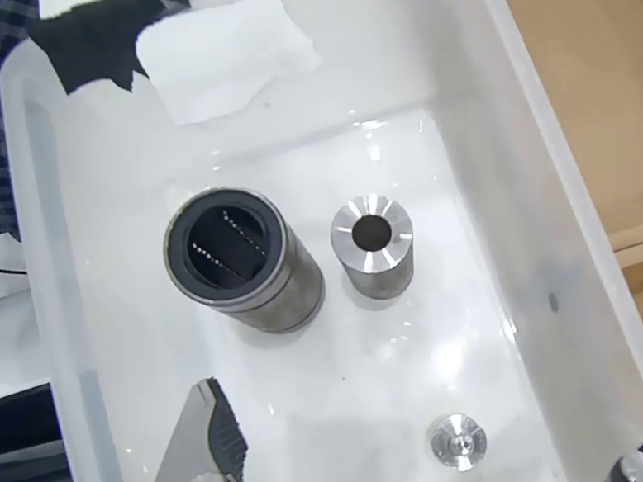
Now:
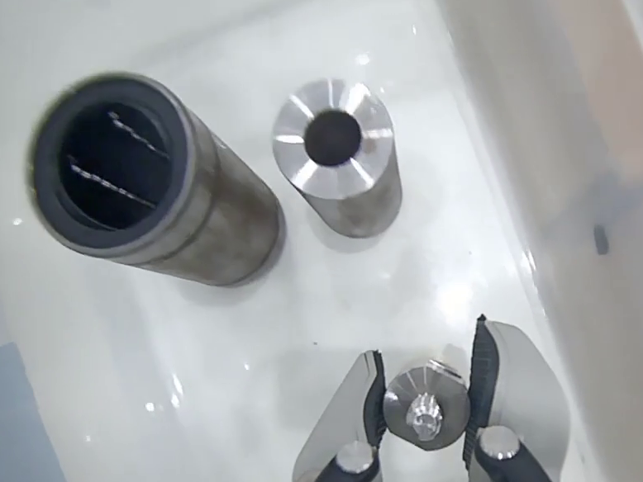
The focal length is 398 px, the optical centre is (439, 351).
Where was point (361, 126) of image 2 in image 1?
[391, 226]
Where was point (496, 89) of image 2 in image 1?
[483, 197]
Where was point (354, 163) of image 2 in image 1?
[385, 250]
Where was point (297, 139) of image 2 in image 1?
[348, 231]
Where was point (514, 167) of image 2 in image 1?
[496, 250]
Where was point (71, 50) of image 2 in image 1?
[171, 156]
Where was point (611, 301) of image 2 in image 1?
[563, 344]
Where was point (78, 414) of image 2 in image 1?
[145, 433]
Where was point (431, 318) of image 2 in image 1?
[434, 361]
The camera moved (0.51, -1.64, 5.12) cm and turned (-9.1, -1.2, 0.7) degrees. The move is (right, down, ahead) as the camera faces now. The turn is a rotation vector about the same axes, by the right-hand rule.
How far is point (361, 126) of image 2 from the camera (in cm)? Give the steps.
In image 1: (391, 226)
Lens distortion: small
Without the rotation = (391, 226) rotated by (9.1, 1.2, -0.7) degrees = (395, 153)
Disparity in x = 395 - 361 = 34 px
Pixels from centre = 395 - 439 = -44 px
Depth = (focal length × move right - pixels from centre × move ahead) / disparity = (398 × 0.51 - (-44) × 5.12) / 34 = (202.98 - (-225.28)) / 34 = 428.26 / 34 = 12.6 cm
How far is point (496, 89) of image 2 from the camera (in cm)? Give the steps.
In image 1: (483, 197)
Lens distortion: too large to triangulate
Estimated depth ≈ 15.8 cm
